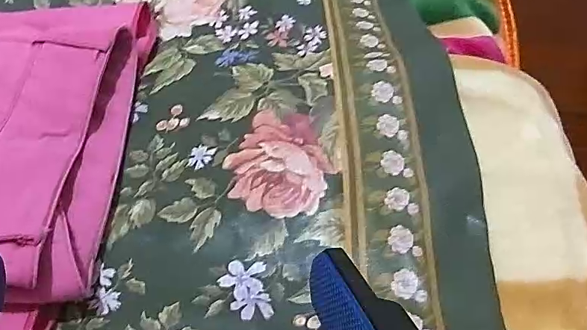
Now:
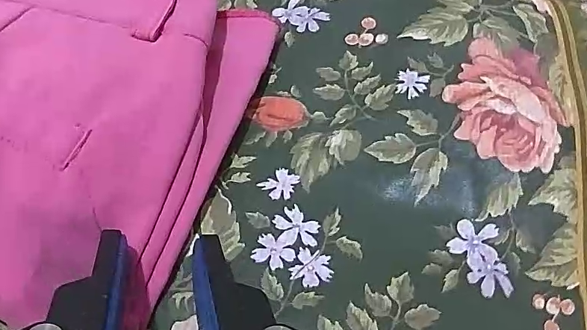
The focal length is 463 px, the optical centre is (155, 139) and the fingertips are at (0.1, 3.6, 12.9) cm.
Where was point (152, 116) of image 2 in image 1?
out of view
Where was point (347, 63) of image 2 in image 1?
[154, 146]
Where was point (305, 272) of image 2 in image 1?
[99, 304]
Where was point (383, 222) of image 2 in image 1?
[166, 266]
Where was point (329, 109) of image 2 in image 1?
[135, 184]
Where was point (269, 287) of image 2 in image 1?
[72, 315]
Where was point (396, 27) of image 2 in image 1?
[197, 110]
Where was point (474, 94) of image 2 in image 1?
[250, 159]
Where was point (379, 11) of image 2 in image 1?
[186, 99]
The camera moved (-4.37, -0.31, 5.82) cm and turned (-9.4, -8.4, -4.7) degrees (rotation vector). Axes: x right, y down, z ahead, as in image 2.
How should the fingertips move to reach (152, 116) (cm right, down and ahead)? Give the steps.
Match in image 1: out of view, so can't triangulate
Estimated depth ≈ 14.7 cm
Right of the camera = (x - centre x) × depth / focal length = (152 - 155) × 14.7 / 463 = -0.1 cm
Down from the camera = (y - centre y) × depth / focal length = (116 - 139) × 14.7 / 463 = -0.7 cm
Offset = (right, down, depth) - fingertips = (-0.1, -0.7, 14.7) - (0.1, 3.6, 12.9) = (-0.2, -4.3, 1.8) cm
Between the fingers? no
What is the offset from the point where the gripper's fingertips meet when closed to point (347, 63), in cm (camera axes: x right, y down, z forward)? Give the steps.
Match in image 1: (154, 146)
Lens distortion: too large to triangulate
Estimated depth ≈ 17.9 cm
Right of the camera ≈ 8.0 cm
Down from the camera ≈ -3.1 cm
Offset = (right, down, depth) - fingertips = (8.0, -3.1, 17.9) - (0.1, 3.6, 12.9) = (7.9, -6.7, 5.0) cm
Between the fingers? no
